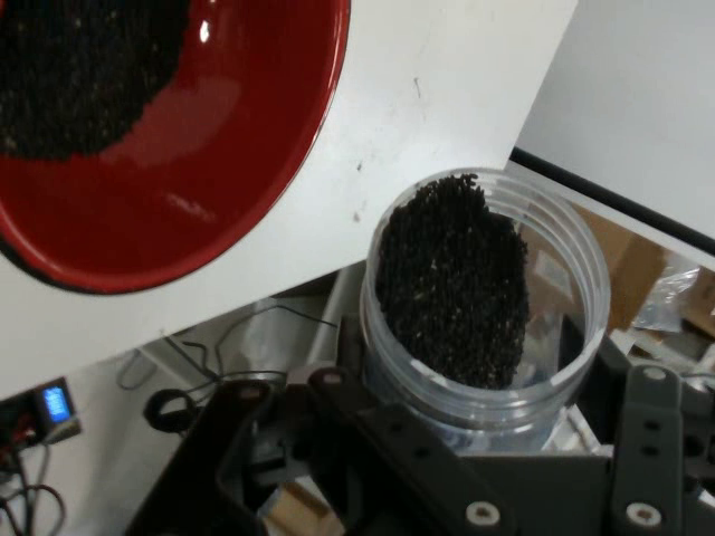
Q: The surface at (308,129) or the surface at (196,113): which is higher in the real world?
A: The surface at (308,129).
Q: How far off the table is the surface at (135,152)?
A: 18 millimetres.
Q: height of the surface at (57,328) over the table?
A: 0 millimetres.
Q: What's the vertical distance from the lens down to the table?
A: 219 millimetres.
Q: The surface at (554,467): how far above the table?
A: 214 millimetres.
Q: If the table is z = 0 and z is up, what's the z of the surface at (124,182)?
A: 26 millimetres.
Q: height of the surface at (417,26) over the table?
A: 0 millimetres.
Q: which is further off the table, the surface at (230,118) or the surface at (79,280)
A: The surface at (79,280).
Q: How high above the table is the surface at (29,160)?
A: 19 millimetres.
